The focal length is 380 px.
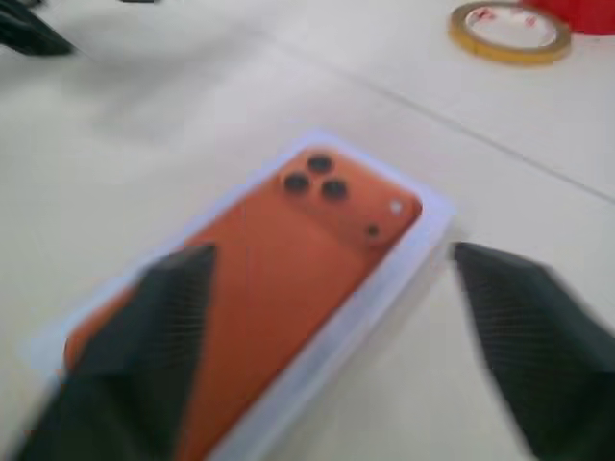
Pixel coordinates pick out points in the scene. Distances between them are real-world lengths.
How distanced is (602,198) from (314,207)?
199 mm

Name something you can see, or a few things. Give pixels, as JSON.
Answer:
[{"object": "lid", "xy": [287, 258]}]

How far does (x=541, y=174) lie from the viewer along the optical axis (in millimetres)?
263

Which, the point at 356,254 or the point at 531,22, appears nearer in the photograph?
the point at 356,254

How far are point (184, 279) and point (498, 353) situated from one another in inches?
2.67

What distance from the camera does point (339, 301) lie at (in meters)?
0.169

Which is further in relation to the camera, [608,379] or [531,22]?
[531,22]

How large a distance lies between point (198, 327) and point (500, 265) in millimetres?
67

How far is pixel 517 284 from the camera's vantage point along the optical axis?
0.074 meters

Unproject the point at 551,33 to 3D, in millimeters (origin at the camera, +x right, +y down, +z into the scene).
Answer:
(245, -194, 369)

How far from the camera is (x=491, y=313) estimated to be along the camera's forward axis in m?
0.083

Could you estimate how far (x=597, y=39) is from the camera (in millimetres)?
378

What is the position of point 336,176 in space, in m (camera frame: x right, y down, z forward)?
(0.019, -0.030, 0.212)

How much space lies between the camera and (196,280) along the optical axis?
0.085 meters

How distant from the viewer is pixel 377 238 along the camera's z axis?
0.189 meters

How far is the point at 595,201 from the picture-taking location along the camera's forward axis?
9.71 inches

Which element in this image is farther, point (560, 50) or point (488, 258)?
point (560, 50)

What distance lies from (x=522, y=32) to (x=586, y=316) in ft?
1.338
